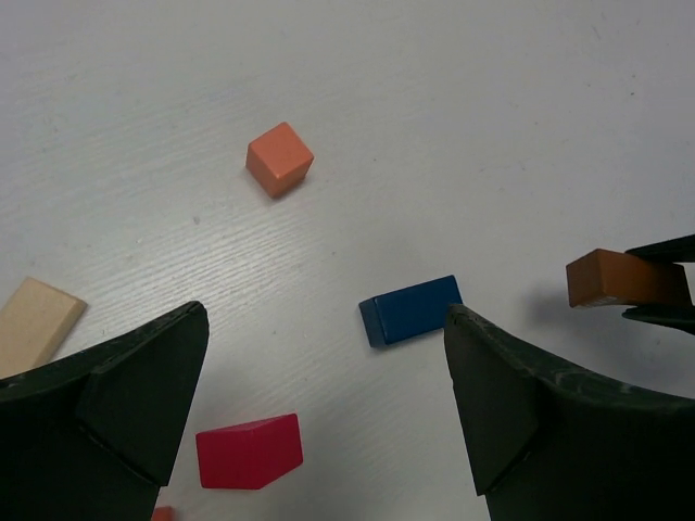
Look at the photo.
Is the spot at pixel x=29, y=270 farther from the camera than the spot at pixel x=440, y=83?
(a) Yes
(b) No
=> b
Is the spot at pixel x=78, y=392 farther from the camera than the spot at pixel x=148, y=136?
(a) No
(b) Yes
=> a
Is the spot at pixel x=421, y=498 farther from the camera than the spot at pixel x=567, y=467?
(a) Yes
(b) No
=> a
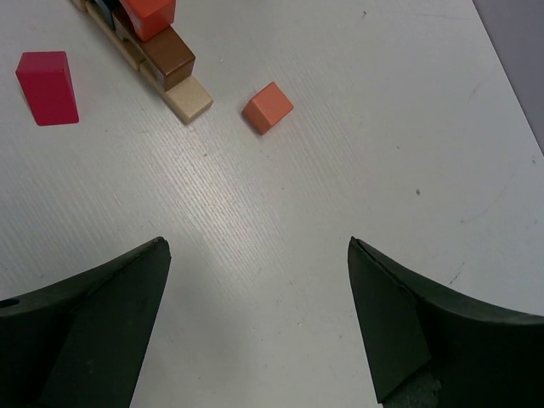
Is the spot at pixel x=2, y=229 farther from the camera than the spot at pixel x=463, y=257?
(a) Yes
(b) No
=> b
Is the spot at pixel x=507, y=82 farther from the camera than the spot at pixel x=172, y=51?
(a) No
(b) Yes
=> b
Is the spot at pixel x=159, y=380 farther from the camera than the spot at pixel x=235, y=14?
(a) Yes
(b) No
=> b
